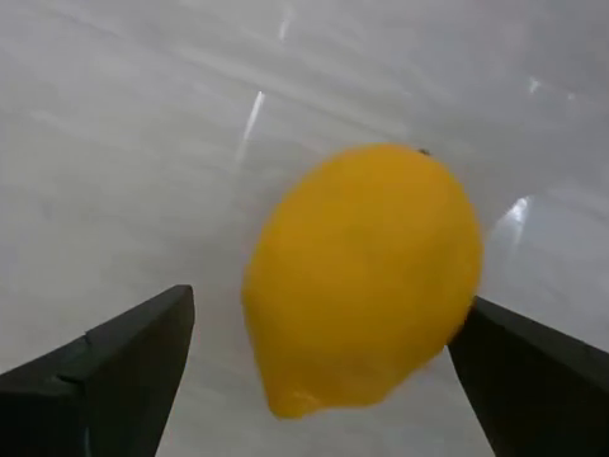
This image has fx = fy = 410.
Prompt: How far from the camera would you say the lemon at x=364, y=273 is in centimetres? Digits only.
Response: 8.6

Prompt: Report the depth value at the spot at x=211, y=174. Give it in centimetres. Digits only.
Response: 12.9

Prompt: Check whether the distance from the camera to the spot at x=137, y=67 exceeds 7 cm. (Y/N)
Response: Y

